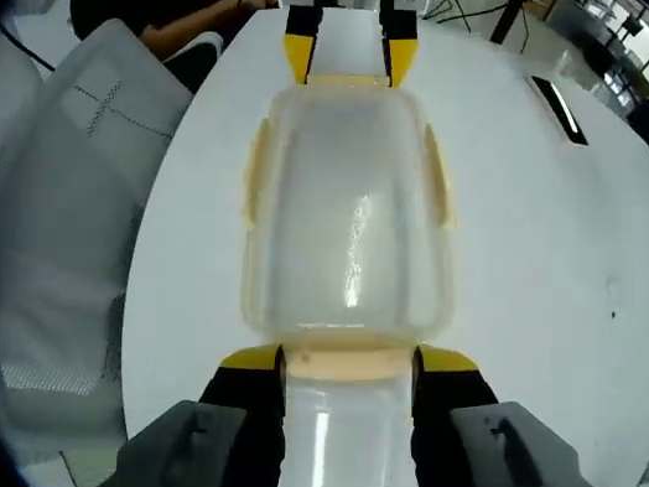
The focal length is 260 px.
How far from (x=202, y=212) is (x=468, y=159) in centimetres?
27.1

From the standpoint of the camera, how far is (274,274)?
209 mm

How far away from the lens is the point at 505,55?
30.2 cm

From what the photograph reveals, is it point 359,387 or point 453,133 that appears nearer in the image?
point 359,387

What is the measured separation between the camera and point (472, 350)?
0.187 meters

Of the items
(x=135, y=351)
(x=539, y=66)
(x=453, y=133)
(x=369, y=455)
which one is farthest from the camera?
(x=539, y=66)

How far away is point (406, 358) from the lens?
10.9cm

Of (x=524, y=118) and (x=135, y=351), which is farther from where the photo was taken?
(x=524, y=118)

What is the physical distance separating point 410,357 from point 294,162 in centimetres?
18.9

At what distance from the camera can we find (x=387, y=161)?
0.752 feet

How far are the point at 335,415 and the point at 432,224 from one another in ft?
0.597

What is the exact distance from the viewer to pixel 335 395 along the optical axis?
7.18 inches

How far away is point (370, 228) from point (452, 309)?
99 mm

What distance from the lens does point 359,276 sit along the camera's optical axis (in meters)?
0.206

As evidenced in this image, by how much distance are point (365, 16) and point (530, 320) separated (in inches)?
19.62

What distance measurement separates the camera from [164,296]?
20.5cm

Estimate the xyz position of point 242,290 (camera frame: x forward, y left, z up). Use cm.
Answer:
(20.6, 6.8, -3.9)

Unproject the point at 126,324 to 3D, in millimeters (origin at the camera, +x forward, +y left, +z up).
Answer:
(198, 198, -82)

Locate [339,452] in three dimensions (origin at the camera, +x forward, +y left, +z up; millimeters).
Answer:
(167, -9, -175)

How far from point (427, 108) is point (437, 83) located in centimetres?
5.8

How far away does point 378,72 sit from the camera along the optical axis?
0.270 metres

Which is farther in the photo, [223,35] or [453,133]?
[223,35]

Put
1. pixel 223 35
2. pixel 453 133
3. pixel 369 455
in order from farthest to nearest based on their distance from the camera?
pixel 223 35, pixel 453 133, pixel 369 455
